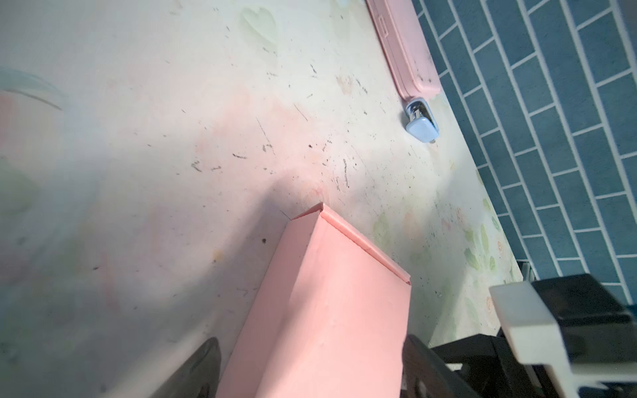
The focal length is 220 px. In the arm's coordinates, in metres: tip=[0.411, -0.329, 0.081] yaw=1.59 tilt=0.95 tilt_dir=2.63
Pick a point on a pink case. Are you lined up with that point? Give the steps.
Pink case: at (394, 18)
Spot straight below the gripper: (282, 339)
Error right in the picture ≈ 0.164 m
Error up in the picture ≈ 0.358 m
Picture right, in the arm's axes = (cos(yaw), sin(yaw)) = (cos(1.59), sin(1.59)) = (-0.019, 1.000)
Picture up, in the arm's axes = (-sin(yaw), cos(yaw)) = (-1.000, -0.019)
Move = error right × picture right + error up × picture up = 0.164 × (-0.019, 1.000) + 0.358 × (-1.000, -0.019) = (-0.361, 0.157) m
Target = tip + move = (0.411, -0.329) + (-0.361, 0.157) = (0.050, -0.172) m
Length of the move = √((-0.361)² + 0.157²) = 0.394 m
Lined up (within 0.02 m)? 0.394 ≥ 0.02, so no
